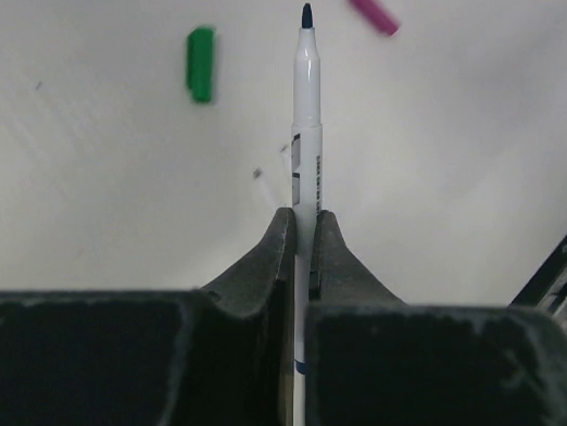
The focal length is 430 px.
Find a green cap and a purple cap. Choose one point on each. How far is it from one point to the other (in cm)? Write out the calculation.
Green cap: at (202, 63), depth ≈ 23.1 cm
Purple cap: at (374, 7), depth ≈ 28.5 cm
Offset across the image ≈ 11.2 cm
Depth offset = 28.5 − 23.1 = 5.4 cm
Distance = √(offset across the image² + depth offset²) = √(11.2² + 5.4²) = 12.4 cm
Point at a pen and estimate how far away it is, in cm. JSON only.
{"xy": [309, 113], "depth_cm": 13.0}
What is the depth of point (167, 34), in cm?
23.3
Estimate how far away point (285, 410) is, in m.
0.078
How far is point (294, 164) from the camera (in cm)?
13.4
